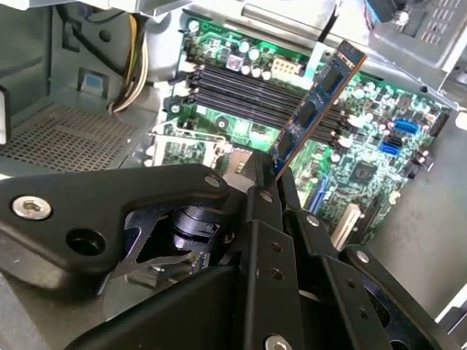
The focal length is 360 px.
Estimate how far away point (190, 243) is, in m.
0.109
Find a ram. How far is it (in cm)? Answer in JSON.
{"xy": [318, 111], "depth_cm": 14.1}
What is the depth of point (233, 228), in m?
0.113
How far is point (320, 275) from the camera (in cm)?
9.4
